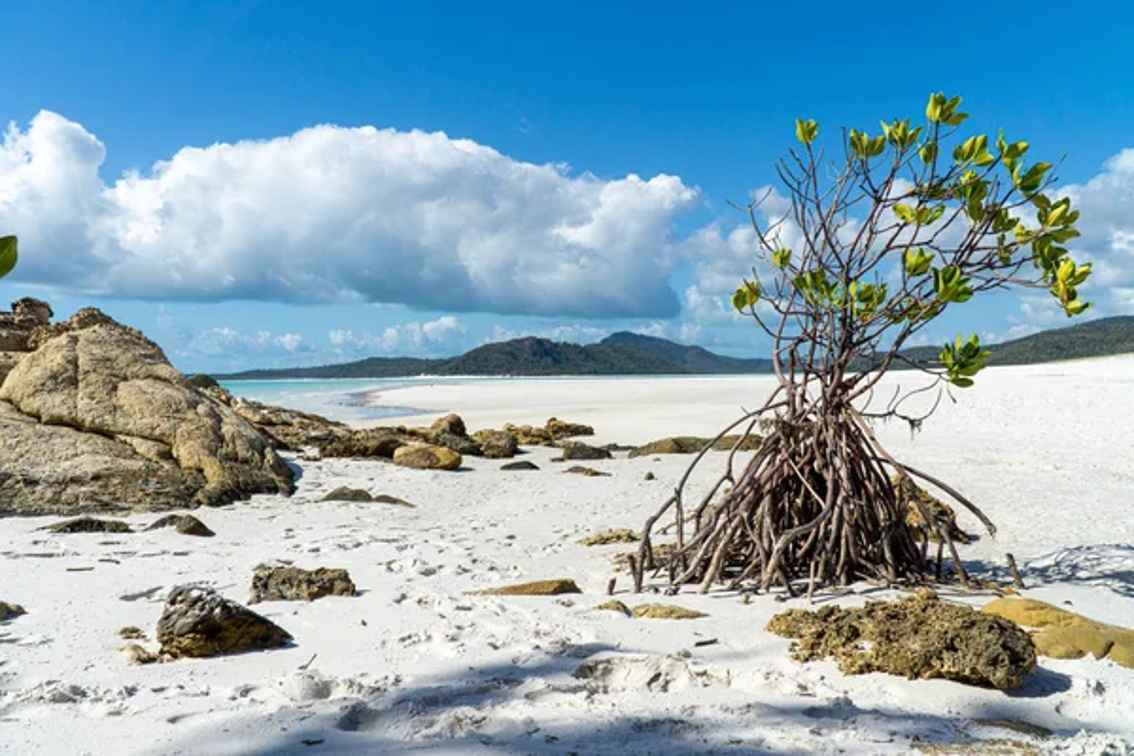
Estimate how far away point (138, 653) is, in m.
3.58
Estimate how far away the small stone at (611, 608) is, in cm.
448.4
